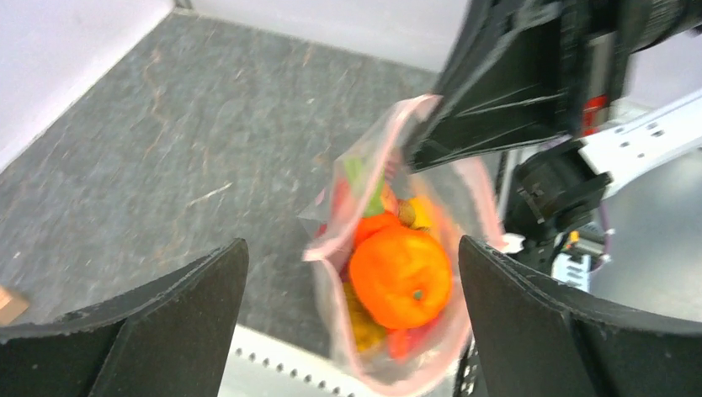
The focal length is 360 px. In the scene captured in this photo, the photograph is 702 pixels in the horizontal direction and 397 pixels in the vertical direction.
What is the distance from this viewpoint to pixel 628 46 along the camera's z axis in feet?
0.503

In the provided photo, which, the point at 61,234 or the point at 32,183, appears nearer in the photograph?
the point at 61,234

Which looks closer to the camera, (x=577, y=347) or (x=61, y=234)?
(x=577, y=347)

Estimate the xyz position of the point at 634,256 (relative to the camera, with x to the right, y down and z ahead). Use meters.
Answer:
(0.382, 0.079, 0.480)

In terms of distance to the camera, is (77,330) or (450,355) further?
(450,355)

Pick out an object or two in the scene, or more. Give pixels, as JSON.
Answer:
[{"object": "bag", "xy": [364, 370]}, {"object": "orange", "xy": [401, 277]}]

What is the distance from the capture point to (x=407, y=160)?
7.51 inches

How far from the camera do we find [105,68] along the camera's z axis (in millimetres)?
663

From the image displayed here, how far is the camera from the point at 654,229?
502 mm

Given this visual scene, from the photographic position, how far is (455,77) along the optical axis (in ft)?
0.575

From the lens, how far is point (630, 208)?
52.0 centimetres

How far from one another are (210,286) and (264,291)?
0.365m

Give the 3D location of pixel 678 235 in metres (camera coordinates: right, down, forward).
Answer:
(0.459, 0.051, 0.497)

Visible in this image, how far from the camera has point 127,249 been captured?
486 millimetres

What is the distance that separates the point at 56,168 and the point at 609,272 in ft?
2.638

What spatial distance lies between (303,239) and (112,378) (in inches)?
16.87

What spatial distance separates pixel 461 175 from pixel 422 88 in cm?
47.0

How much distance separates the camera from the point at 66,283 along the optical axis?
46.3 centimetres
